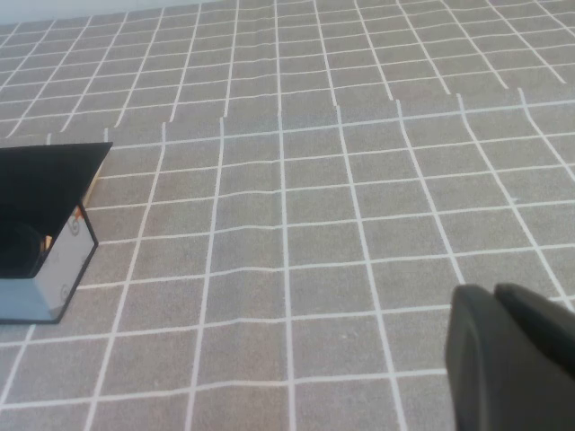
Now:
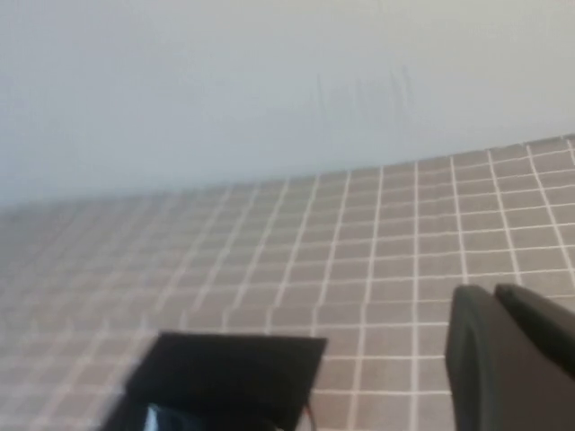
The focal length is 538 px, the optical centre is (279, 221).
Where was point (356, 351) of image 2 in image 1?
[154, 167]
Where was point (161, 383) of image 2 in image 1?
out of view
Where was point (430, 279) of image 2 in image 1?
[243, 99]
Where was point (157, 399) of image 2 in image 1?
out of view
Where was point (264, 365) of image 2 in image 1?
[31, 175]
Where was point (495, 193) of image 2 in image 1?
[316, 23]
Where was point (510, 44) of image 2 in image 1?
out of view
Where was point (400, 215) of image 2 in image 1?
[216, 46]
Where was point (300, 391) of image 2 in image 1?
[73, 194]
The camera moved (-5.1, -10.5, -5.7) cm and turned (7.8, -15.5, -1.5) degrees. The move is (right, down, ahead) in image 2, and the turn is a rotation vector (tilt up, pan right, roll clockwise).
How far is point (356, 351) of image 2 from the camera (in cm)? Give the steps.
In image 1: (154, 167)
Lens distortion: small
With the camera's turn undone = (154, 167) rotated by (-7.8, 15.5, 1.5) degrees = (303, 240)
Shift in y = 240 - 351 = -111 px
Pixels from centre = 240 - 221 = 19 px
Depth = (focal length * move down - pixels from centre * move ahead) / shift = (538 * (-10.5) - 19 * (-5.7)) / (-111) = (-5649 - (-108.3)) / (-111) = -5540.7 / (-111) = 49.9 cm
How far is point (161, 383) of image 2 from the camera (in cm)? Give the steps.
In image 1: out of view, so can't triangulate
Depth by eye ≈ 48.4 cm
